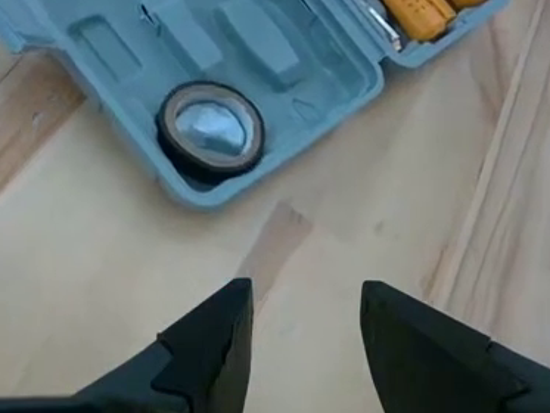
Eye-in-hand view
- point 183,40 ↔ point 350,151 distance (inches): 3.8
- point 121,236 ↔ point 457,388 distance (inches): 5.9
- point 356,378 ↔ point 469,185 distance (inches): 5.0
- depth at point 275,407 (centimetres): 18.7
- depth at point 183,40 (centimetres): 20.6
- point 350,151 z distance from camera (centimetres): 24.2
